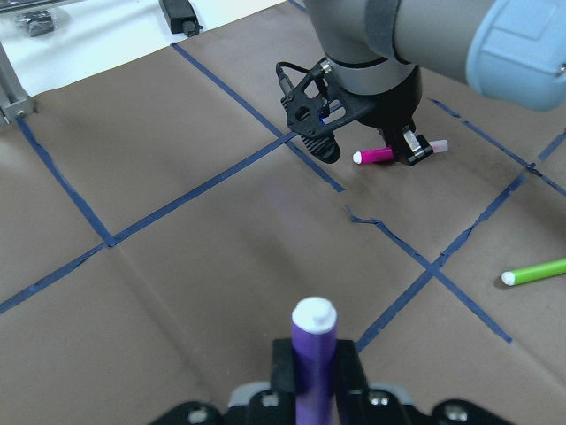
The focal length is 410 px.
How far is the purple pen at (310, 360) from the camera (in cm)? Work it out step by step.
True span ≈ 1.3 cm
Edge pixels: (295, 360), (332, 360)
Span in pixels = 332 − 295 = 37 px
Distance = focal length × true span ÷ span in pixels = 410 × 1.3 ÷ 37 = 14.4 cm
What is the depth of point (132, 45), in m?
0.68
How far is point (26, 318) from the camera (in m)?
0.36
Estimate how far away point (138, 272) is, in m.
0.40
